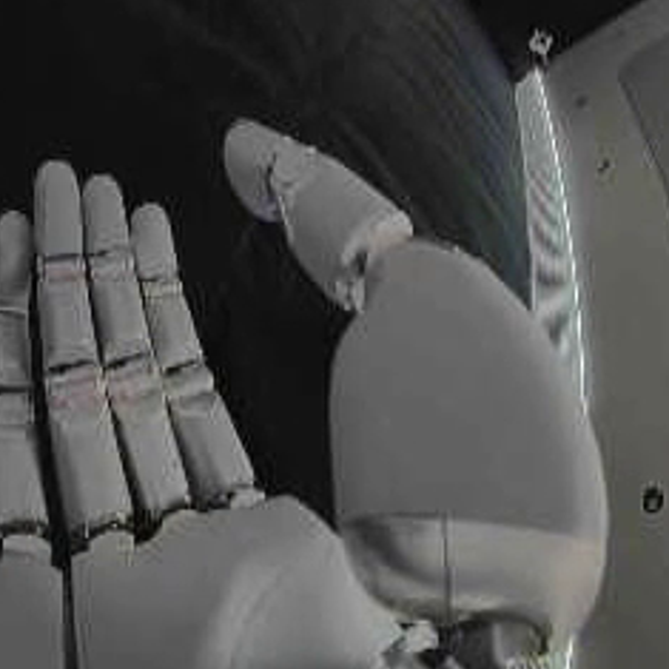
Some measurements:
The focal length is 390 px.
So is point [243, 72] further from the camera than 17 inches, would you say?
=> yes
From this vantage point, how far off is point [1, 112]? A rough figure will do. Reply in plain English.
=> That's 16 inches.
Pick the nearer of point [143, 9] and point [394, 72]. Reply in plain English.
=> Going with point [143, 9].
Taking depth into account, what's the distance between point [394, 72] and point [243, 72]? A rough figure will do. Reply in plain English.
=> My estimate is 29 inches.
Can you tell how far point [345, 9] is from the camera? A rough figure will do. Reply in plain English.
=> Roughly 45 inches from the viewpoint.
